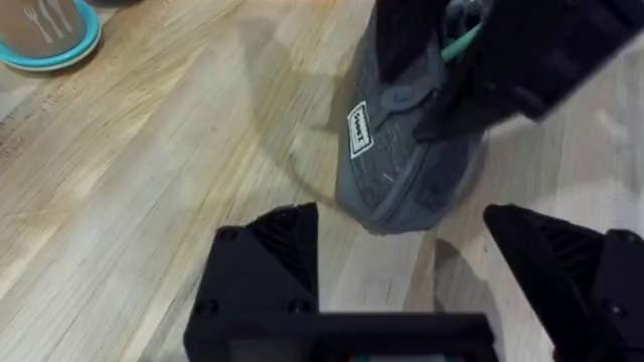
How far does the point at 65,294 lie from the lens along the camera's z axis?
224 mm

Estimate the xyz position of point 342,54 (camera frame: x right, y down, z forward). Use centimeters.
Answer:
(2.2, -11.9, 33.6)

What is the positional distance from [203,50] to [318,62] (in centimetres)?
10.1

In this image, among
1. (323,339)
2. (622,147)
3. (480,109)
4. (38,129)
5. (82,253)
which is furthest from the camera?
(622,147)

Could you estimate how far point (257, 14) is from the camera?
1.140ft

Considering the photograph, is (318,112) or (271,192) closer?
(271,192)

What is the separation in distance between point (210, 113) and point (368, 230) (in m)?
0.155

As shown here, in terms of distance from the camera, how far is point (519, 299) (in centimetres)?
25.2

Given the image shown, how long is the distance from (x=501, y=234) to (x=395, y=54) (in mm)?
111

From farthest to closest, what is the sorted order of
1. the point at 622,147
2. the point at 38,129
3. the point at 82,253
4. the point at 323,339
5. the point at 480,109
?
the point at 622,147
the point at 38,129
the point at 82,253
the point at 480,109
the point at 323,339

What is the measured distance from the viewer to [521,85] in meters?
0.134

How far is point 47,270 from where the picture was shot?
22.9 centimetres

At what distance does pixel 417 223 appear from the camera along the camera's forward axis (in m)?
0.247

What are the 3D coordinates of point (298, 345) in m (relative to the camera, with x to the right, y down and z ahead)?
(-0.006, 0.045, 0.103)

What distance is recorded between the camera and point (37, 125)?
0.894ft

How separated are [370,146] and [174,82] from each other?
17.6 centimetres

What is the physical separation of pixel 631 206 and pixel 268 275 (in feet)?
1.037

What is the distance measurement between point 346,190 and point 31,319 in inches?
8.14

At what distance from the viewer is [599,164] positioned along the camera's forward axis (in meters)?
0.311

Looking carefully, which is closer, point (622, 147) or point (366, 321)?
point (366, 321)

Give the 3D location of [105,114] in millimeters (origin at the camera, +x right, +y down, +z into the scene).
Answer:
(-165, -54, 282)

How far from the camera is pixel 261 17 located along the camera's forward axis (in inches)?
13.65
